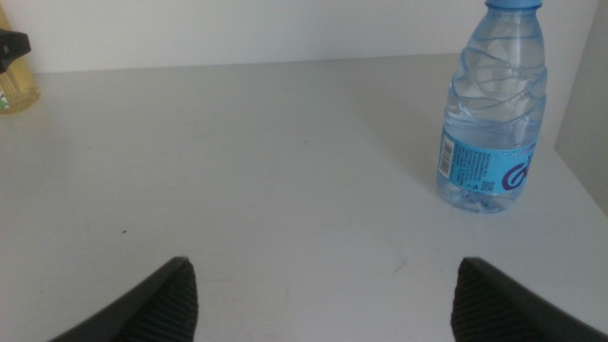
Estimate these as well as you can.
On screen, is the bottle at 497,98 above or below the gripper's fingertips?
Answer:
above
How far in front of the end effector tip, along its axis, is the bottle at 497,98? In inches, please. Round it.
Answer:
roughly 7 in
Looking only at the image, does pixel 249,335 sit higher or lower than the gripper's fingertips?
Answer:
lower
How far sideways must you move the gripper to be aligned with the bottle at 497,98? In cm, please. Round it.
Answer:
12 cm to the right
